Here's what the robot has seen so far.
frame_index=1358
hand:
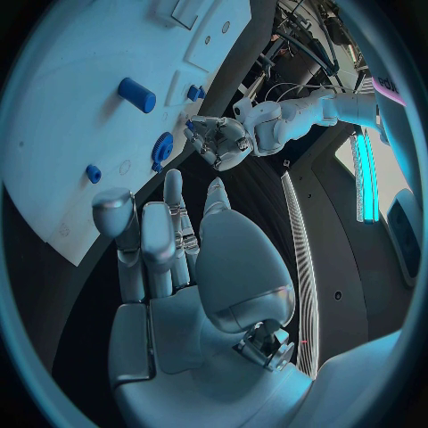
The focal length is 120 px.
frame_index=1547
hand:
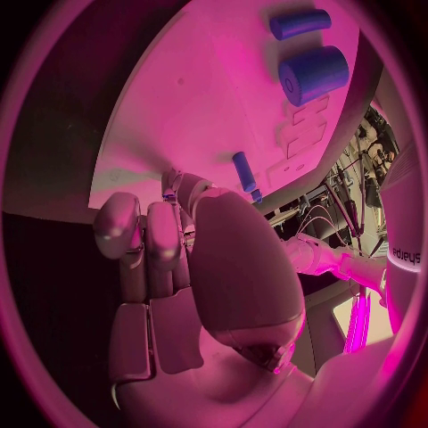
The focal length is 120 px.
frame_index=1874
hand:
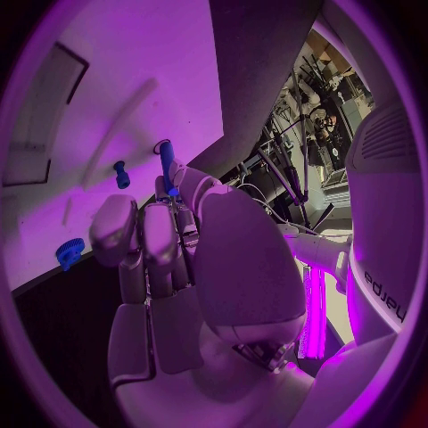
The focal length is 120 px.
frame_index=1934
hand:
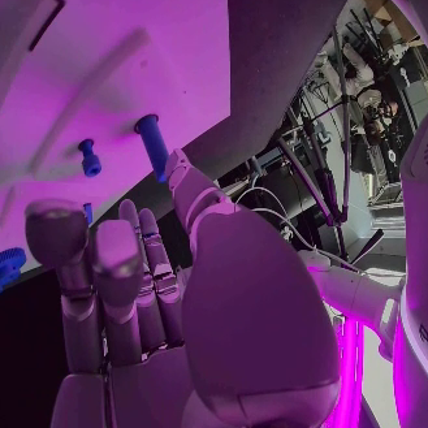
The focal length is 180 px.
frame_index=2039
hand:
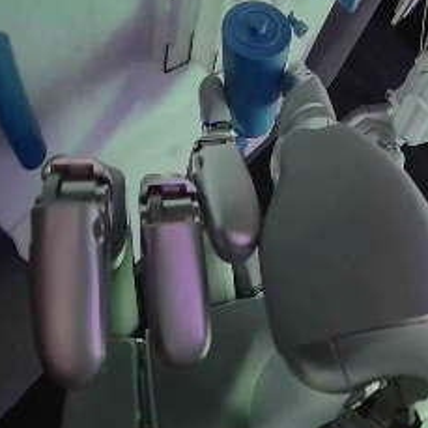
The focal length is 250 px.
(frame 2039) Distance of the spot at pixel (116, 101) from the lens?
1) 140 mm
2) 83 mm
1
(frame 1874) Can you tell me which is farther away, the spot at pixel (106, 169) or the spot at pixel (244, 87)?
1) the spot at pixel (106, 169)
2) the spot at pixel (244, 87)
2
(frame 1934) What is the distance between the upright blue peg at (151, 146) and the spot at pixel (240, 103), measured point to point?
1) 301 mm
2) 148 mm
2
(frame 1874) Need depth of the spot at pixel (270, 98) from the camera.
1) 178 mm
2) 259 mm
1
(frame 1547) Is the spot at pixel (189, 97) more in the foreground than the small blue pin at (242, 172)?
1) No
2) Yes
2
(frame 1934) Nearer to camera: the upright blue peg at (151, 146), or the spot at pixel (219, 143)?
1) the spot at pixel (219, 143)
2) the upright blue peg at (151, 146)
2
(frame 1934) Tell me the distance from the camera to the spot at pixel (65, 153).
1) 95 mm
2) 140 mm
1
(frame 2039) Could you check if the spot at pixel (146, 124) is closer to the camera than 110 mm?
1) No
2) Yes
1
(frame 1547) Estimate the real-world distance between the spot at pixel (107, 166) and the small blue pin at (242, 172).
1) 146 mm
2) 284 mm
1
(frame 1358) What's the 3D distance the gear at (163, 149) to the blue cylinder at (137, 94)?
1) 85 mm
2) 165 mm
2
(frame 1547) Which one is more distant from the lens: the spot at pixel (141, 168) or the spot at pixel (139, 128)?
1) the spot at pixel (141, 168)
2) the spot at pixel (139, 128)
1
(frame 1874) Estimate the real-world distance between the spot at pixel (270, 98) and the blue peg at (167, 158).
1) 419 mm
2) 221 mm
2
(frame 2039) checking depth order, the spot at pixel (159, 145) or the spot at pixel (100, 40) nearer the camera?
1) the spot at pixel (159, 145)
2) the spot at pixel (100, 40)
2
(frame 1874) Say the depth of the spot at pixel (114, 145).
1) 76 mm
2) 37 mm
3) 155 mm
1
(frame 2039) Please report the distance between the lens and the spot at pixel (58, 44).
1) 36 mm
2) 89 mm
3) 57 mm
2
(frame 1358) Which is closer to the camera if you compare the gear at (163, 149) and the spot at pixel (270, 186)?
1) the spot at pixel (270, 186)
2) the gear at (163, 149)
2
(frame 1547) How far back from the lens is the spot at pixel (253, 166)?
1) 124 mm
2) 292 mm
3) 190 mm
3
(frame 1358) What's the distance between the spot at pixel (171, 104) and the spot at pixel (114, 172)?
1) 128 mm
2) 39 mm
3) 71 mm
1
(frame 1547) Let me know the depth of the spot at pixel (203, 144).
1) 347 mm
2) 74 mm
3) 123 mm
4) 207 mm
3
